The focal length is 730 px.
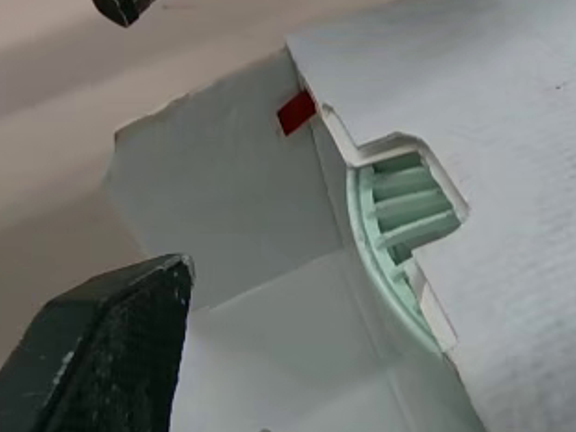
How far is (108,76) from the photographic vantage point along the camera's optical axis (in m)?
0.377

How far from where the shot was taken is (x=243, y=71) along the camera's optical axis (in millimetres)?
198

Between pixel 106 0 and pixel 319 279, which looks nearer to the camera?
pixel 106 0

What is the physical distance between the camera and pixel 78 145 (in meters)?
0.342

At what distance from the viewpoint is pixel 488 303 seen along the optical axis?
0.109 m

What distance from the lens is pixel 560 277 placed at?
4.26 inches

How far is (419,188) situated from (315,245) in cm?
11.0

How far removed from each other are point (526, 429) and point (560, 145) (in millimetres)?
58

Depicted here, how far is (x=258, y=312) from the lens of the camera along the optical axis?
0.813 feet

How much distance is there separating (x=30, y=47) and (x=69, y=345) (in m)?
0.376

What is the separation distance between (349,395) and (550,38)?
11.9 cm

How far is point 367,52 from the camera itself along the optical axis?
16.9 centimetres

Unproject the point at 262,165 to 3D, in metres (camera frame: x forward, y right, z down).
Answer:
(0.217, -0.007, -0.015)

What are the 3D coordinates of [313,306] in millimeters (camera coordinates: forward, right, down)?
(244, 9, 30)

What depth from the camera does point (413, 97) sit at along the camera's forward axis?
0.499 feet

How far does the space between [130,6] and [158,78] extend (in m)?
0.177

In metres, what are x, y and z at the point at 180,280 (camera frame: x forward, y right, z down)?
(0.101, -0.014, 0.009)

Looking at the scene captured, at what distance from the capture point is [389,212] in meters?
0.139
